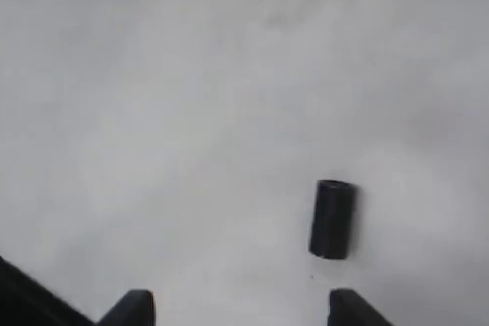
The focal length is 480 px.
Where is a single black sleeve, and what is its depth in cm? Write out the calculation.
Position in the image: (331, 218)
Edge pixels: (328, 259), (339, 181)
Span in pixels = √((339 - 328)² + (259 - 181)²) = 79 px
Physical span ≈ 3.7 cm
Distance = focal length · physical span / span in pixels = 480 · 3.7 / 79 = 22.5 cm
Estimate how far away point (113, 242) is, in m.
0.265
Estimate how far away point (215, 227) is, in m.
0.249
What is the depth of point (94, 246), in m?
0.268
